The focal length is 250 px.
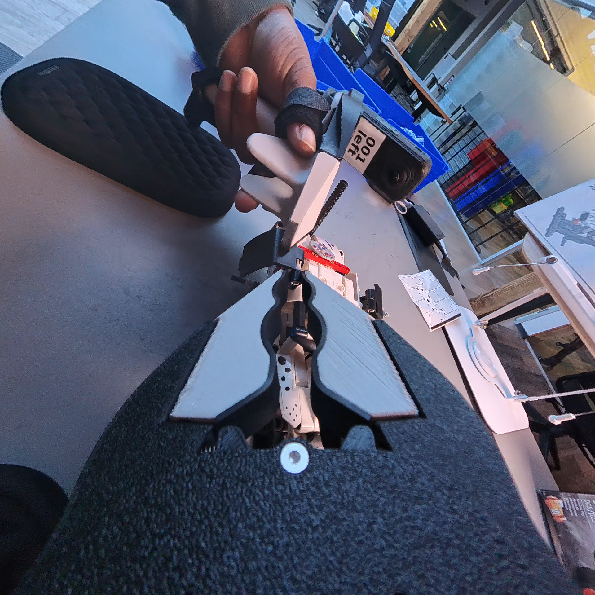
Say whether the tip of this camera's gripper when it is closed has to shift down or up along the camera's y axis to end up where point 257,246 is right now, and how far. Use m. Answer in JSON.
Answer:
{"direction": "up", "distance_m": 0.019}

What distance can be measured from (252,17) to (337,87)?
0.44 metres

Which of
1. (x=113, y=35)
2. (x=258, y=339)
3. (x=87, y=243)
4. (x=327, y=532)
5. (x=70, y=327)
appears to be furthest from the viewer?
(x=113, y=35)

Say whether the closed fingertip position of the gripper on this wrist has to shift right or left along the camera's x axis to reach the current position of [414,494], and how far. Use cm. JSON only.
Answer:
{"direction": "right", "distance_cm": 2.2}

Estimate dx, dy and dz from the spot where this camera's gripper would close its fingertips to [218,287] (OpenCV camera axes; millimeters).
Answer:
(-71, 6, 72)

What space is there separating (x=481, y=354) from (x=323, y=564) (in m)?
0.53

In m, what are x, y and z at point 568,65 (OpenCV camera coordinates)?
(3.704, -3.166, 3.412)

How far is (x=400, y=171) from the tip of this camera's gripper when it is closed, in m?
0.16

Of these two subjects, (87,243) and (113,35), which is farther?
(113,35)

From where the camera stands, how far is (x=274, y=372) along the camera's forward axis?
0.246 ft

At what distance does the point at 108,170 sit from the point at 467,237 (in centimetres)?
475.4

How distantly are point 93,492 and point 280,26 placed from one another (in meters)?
0.27

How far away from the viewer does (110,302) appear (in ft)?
0.56

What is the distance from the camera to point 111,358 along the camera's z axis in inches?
6.19

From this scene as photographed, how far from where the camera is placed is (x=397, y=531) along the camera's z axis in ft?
0.14

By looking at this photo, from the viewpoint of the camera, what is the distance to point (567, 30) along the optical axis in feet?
11.45

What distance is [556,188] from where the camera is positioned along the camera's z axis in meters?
3.21

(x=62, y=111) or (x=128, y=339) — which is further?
(x=62, y=111)

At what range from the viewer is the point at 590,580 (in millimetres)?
278

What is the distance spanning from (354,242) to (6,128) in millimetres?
380

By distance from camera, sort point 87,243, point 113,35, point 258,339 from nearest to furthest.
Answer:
point 258,339 < point 87,243 < point 113,35

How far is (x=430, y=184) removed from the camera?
4272mm

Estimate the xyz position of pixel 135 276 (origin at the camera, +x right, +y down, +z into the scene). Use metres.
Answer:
(-0.122, -0.016, 0.189)

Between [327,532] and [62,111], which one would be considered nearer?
[327,532]

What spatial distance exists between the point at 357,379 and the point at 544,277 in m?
0.46

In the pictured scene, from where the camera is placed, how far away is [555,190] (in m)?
3.21

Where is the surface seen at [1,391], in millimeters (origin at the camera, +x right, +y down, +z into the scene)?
(-149, 47, 126)
